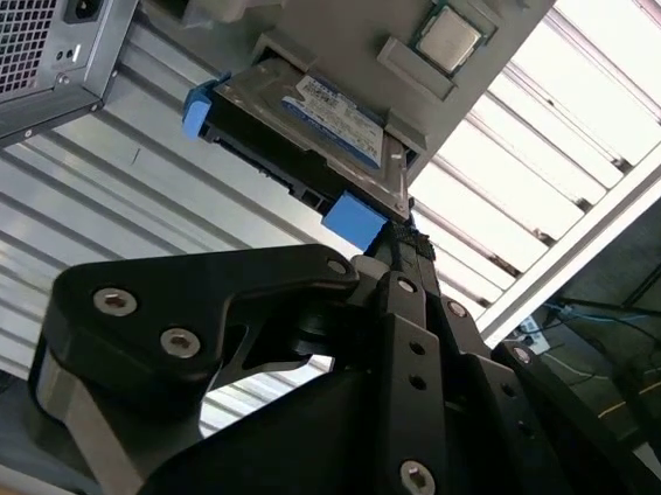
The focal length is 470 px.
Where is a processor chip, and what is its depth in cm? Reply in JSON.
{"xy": [447, 41], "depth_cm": 30.0}
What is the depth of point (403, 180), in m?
0.253
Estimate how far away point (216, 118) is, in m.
0.195
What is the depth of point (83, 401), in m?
0.069
